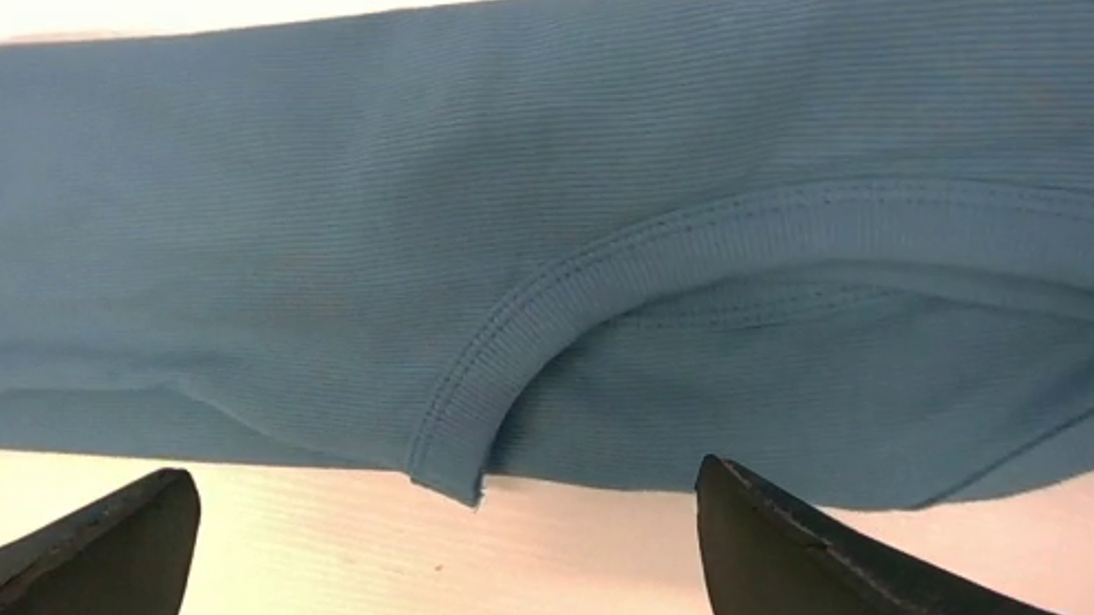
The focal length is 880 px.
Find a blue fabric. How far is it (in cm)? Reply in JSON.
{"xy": [826, 223], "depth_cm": 19.7}
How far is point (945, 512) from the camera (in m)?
0.220
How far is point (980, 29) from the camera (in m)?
0.182
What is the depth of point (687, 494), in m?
0.238
